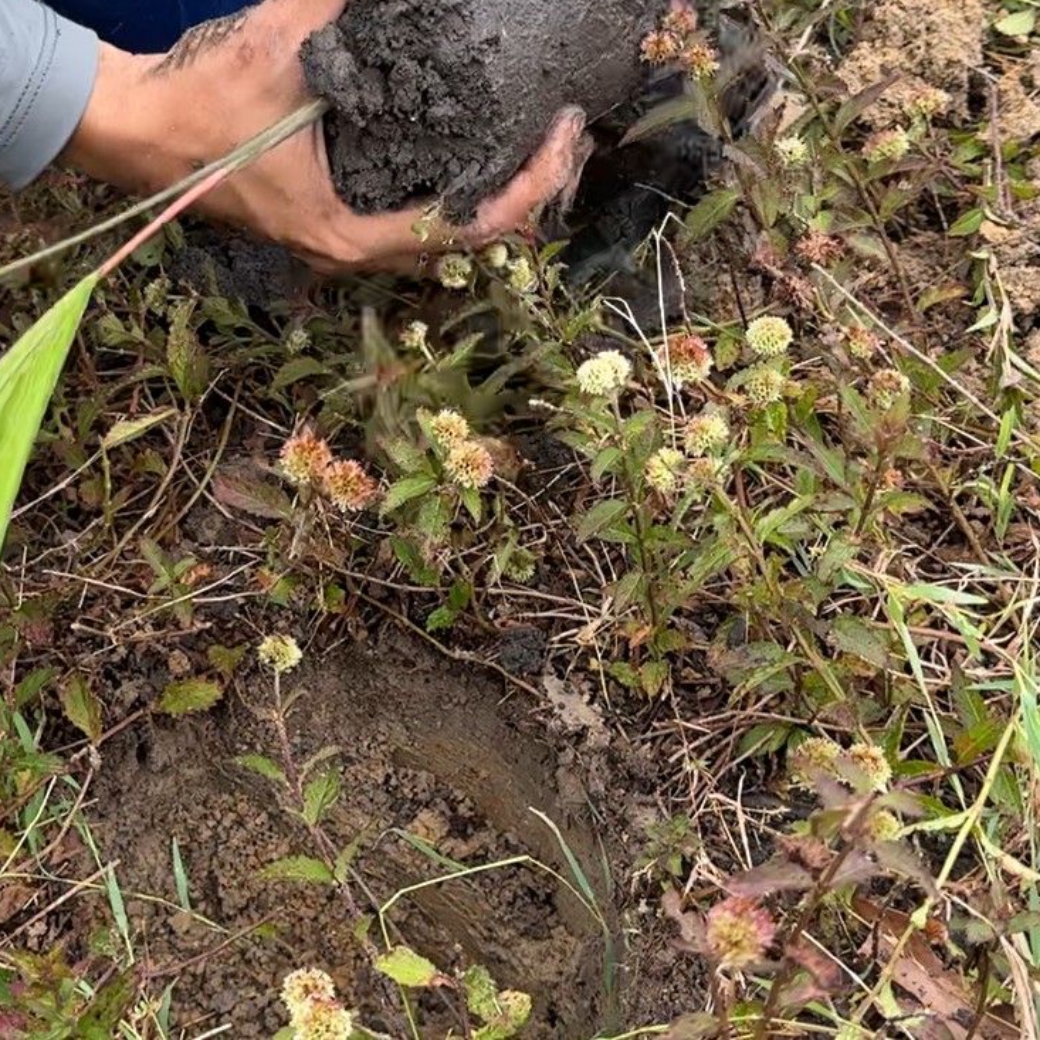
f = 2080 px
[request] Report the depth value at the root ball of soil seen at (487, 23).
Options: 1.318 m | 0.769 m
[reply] 0.769 m
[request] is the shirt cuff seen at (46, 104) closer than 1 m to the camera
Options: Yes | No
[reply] Yes
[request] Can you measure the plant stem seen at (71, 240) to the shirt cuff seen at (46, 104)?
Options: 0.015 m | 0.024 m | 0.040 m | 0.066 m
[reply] 0.066 m
